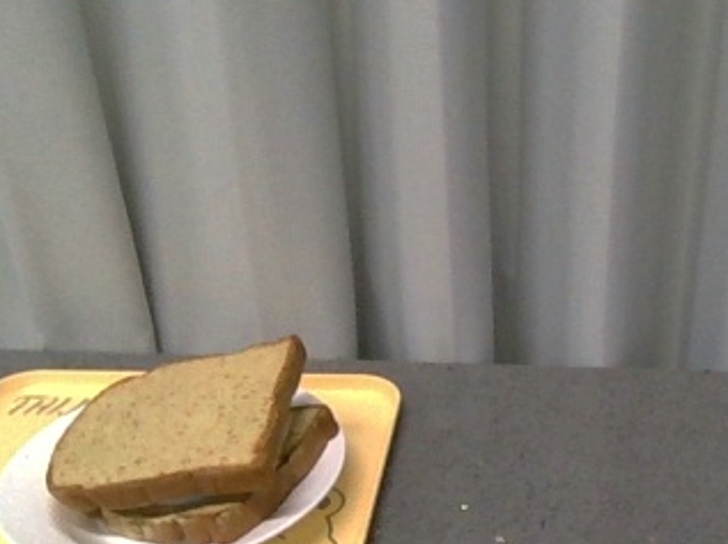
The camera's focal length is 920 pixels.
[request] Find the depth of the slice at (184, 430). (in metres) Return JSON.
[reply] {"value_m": 0.510}
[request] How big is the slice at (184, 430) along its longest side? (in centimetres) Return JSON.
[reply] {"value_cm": 14.3}
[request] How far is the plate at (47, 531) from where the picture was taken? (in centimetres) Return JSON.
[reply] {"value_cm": 51.4}
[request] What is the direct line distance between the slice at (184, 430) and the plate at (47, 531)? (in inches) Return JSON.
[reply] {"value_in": 3.9}
